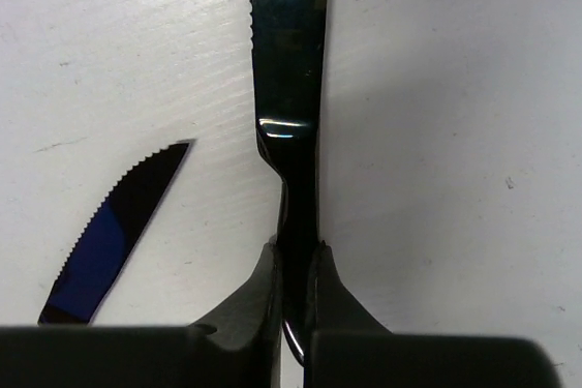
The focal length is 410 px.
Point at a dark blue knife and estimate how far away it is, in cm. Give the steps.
Position in the image: (96, 260)
Edges: (91, 219), (135, 244)
Apparent span = sqrt((135 - 91)^2 + (244 - 219)^2) = 51 px
Real span: about 1.7 cm
Depth = focal length * real span / apparent span = 410 * 1.7 / 51 = 13.7 cm
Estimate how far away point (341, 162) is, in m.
0.127
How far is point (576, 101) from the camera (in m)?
0.113
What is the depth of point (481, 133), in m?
0.120
